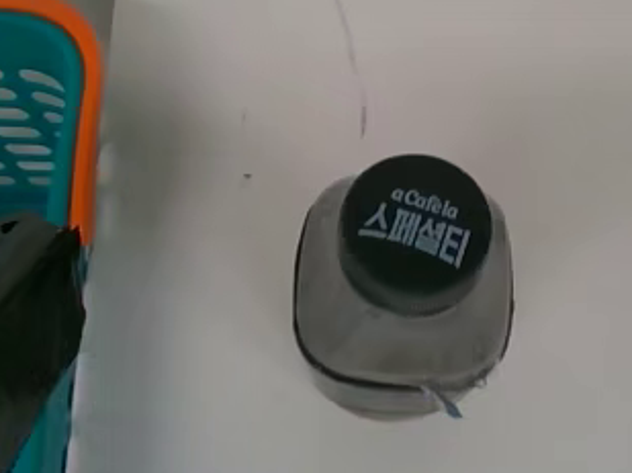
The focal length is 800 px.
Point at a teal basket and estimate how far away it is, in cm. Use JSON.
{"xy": [72, 101], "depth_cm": 32.0}
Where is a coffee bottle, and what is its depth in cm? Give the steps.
Location: (399, 332)
Edge pixels: (293, 287), (512, 287)
Size in pixels = 512 - 293 = 219 px
Physical size: about 6.3 cm
Distance from the camera = focal length * physical size / size in pixels = 800 * 6.3 / 219 = 23.0 cm
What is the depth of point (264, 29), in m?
0.409
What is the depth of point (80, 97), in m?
0.318
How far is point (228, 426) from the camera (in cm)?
33.1
